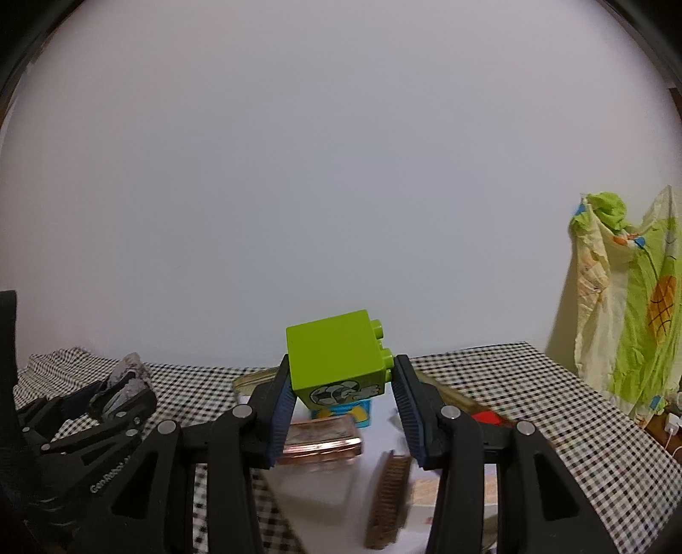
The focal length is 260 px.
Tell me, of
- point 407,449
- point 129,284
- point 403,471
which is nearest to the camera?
point 403,471

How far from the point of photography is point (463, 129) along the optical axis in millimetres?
328

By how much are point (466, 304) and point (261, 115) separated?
1.452 feet

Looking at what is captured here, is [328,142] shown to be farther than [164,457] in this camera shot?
Yes

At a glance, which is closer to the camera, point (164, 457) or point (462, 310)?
point (164, 457)

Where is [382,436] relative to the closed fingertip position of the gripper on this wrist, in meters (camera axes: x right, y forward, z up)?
(0.038, 0.112, -0.112)

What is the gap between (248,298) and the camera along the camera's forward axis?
15.09 inches

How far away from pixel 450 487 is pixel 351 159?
0.377m

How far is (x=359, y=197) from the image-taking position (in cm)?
35.5

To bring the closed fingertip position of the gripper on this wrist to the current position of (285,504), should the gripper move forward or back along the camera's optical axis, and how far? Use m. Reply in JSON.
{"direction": "forward", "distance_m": 0.029}

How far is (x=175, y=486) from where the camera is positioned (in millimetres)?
44

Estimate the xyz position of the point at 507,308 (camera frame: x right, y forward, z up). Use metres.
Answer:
(0.295, 0.410, -0.029)

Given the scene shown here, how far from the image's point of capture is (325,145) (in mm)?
332

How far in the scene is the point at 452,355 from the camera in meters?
0.404

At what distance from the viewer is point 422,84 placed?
0.305m

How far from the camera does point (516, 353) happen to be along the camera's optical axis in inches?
15.13

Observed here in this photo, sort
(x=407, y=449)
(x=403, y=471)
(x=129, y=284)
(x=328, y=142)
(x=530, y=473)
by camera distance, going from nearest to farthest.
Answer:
(x=530, y=473) < (x=403, y=471) < (x=407, y=449) < (x=328, y=142) < (x=129, y=284)

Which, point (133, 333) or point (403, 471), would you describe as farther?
point (133, 333)

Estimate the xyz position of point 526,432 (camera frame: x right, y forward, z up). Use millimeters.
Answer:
(58, 60, -44)

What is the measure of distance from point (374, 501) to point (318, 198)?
0.358 meters

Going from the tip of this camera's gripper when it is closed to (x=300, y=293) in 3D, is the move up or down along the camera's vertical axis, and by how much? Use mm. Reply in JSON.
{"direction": "up", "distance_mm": 36}

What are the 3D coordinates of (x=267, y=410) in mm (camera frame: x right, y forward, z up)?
(-26, 80, -40)

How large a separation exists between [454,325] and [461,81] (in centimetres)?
42.6

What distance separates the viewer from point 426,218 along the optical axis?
14.41 inches

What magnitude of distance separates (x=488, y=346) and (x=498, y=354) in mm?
34

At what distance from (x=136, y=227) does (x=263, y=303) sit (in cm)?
28.1

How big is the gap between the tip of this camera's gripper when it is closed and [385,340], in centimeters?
29.2
